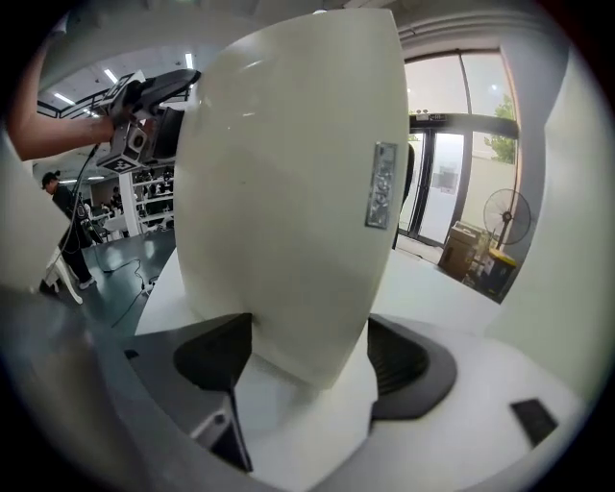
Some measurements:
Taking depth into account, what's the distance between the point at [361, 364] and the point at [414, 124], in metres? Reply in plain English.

Approximately 3.91 m.

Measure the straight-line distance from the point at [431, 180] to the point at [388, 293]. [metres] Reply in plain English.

Around 3.35 m.

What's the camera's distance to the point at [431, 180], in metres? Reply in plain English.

Close to 2.21 m.

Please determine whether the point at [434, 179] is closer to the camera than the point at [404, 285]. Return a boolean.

false

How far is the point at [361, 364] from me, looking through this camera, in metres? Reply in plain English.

0.12 m.

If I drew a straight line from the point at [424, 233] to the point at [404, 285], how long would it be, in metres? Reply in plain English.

Estimated: 3.30 m.

